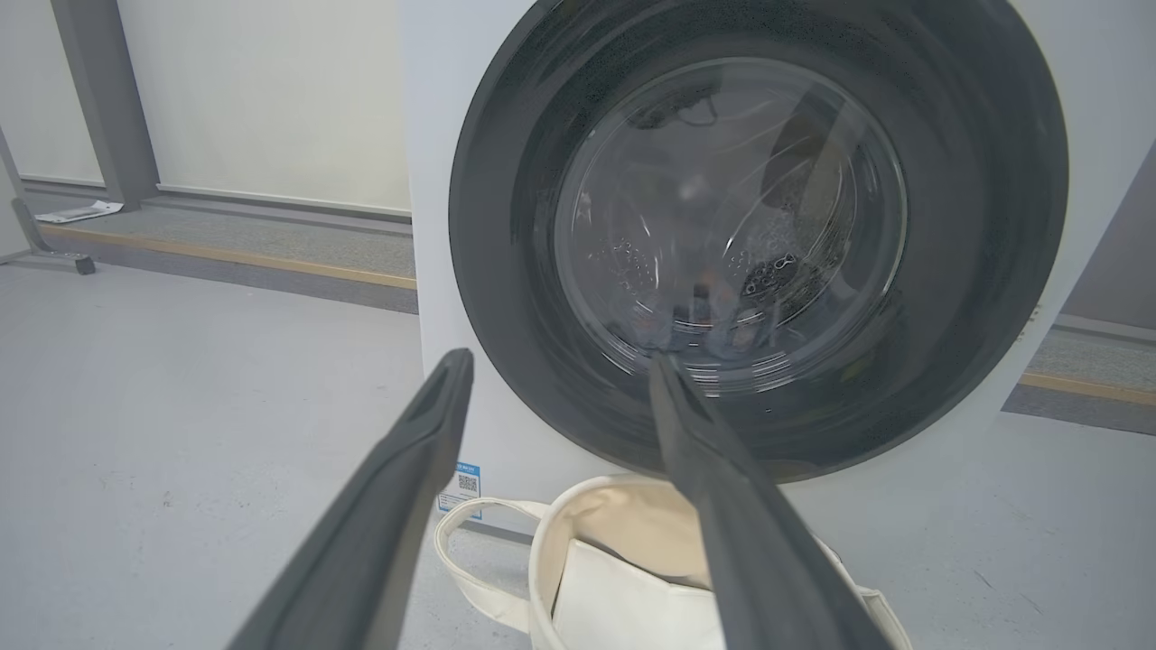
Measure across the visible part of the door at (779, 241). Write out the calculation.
Physical span: about 48.9 cm
Edge pixels: (450, 241), (1059, 241)
Span in pixels = 1059 - 450 = 609 px
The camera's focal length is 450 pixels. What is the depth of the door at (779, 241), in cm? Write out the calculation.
Distance = focal length * physical span / span in pixels = 450 * 48.9 / 609 = 36.1 cm
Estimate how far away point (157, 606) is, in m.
0.54
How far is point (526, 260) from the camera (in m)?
0.44
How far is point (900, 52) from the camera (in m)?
0.30
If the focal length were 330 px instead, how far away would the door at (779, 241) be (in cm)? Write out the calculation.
Distance = focal length * physical span / span in pixels = 330 * 48.9 / 609 = 26.5 cm
